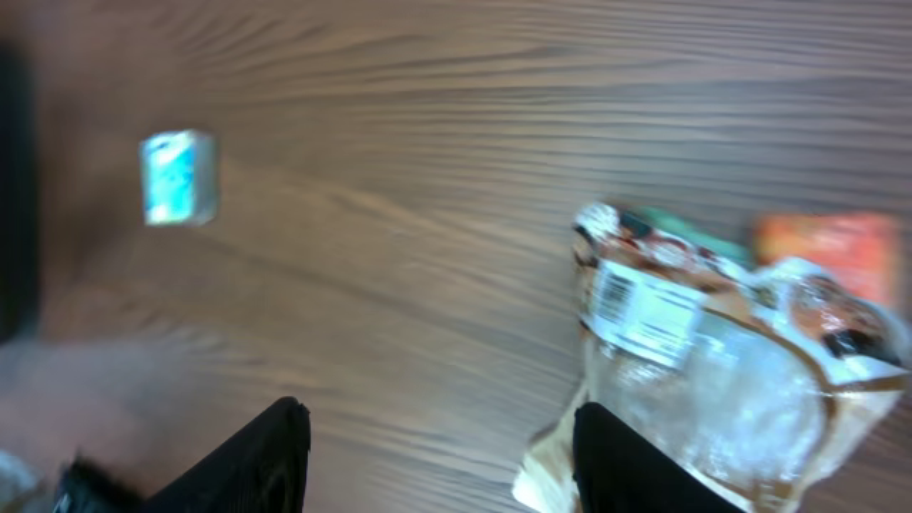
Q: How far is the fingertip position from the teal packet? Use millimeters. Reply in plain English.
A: Distance is 393mm.
